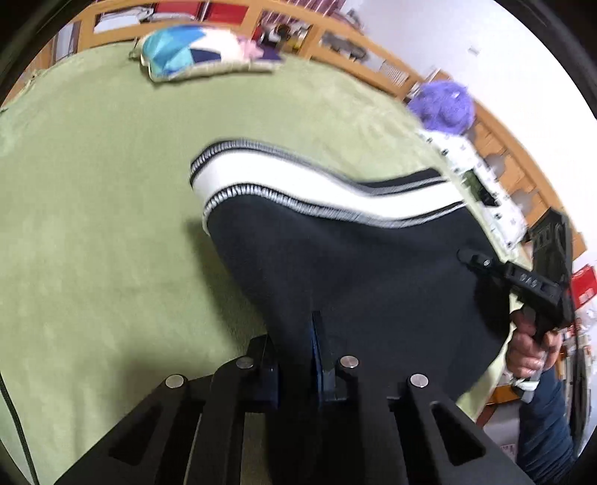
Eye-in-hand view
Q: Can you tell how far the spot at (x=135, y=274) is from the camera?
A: 5.6 inches
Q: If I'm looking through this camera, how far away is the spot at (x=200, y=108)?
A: 10.9 inches
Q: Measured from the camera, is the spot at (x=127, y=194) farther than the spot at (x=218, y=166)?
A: yes
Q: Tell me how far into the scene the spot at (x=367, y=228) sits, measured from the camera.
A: 6.9 inches
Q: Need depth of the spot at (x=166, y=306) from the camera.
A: 5.6 inches
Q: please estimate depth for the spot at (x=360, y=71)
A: 31.9 inches
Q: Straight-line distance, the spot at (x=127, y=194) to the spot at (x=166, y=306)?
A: 4.7 inches
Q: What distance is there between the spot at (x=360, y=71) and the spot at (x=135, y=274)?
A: 48.5 inches
